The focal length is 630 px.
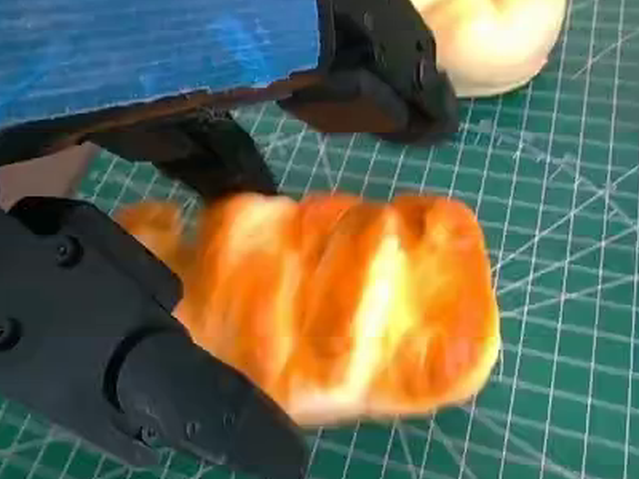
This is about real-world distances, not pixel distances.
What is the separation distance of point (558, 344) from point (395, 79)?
9.2 centimetres

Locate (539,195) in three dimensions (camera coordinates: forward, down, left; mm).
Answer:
(200, -14, -71)

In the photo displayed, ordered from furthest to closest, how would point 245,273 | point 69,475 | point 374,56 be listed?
point 69,475, point 245,273, point 374,56

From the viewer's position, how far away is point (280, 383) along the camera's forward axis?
144 millimetres

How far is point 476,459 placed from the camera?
0.543ft

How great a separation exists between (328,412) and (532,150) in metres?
0.117

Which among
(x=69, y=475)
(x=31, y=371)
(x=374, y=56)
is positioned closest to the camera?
(x=31, y=371)

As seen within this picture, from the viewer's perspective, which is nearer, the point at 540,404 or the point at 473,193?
the point at 540,404

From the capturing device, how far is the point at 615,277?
183 millimetres

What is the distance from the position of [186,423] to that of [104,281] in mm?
24

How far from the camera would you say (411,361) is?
14.4 cm

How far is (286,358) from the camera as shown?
0.145 meters

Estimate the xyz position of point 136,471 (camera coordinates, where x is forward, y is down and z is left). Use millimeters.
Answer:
(179, 64, 51)

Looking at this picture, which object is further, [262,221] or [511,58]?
[511,58]

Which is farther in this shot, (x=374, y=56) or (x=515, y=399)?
(x=515, y=399)

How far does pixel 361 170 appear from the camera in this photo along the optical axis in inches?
8.55

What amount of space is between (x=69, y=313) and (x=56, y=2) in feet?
0.134

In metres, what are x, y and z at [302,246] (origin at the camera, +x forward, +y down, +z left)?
(0.156, 0.002, 0.004)

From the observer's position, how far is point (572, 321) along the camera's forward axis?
17.9cm

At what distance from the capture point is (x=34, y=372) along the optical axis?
0.260ft

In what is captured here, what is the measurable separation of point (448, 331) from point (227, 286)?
0.053 metres

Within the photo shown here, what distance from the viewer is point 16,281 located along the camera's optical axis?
0.251 ft

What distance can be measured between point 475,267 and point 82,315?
0.318 feet
